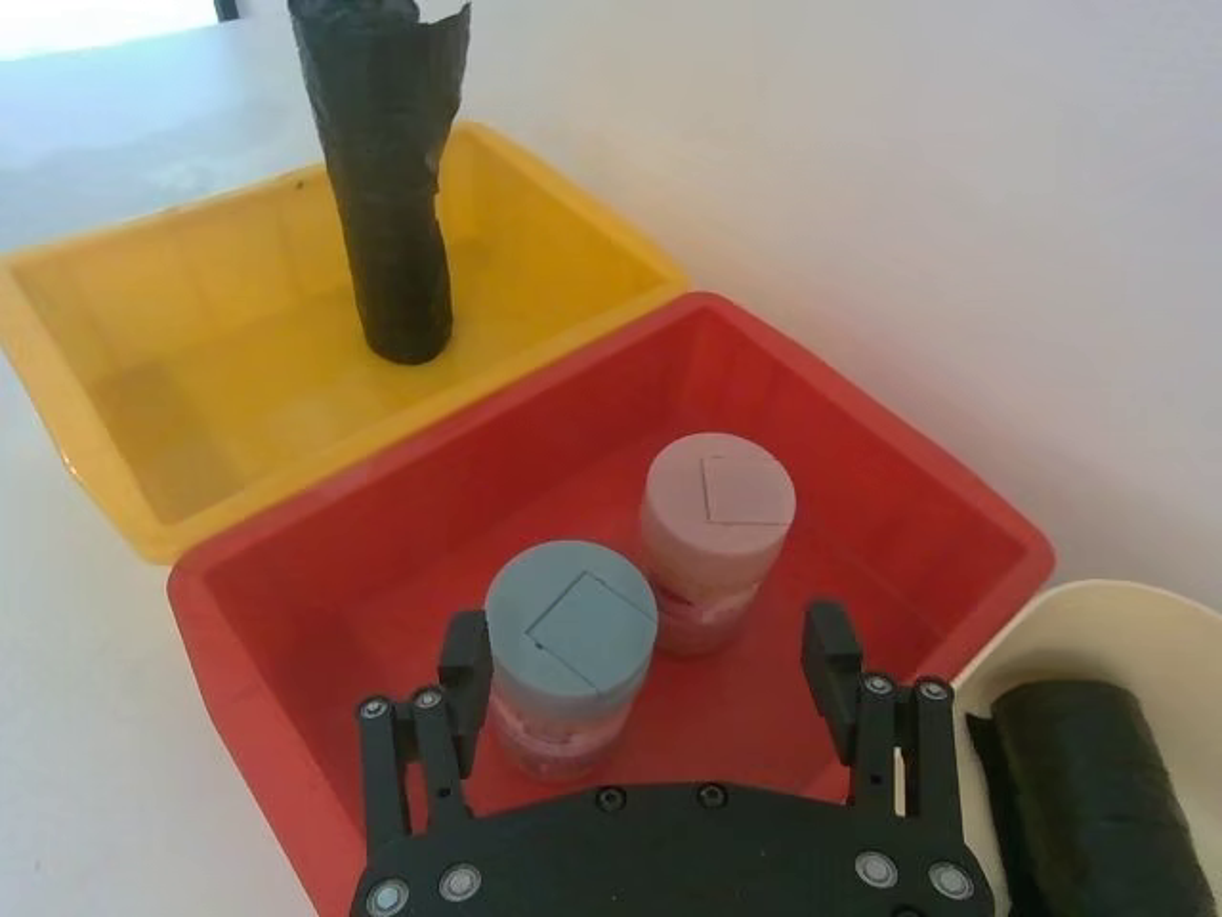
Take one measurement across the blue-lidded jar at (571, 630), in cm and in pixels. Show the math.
Actual size ≈ 7.0 cm
Edge pixels: (571, 541), (571, 759)
Size in pixels = 759 − 541 = 218 px
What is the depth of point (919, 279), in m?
0.325
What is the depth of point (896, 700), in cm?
14.6
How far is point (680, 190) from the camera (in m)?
0.410
